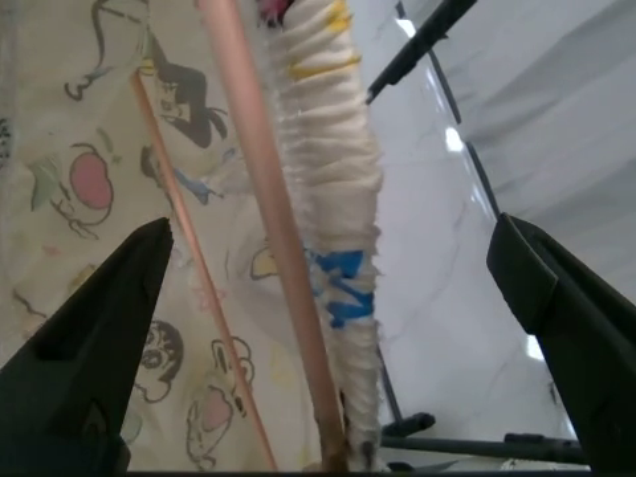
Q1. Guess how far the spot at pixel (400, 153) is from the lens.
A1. Approximately 5 feet.

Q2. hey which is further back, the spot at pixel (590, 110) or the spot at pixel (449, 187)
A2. The spot at pixel (449, 187).

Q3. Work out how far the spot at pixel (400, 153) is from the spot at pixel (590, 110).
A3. Approximately 2 feet.

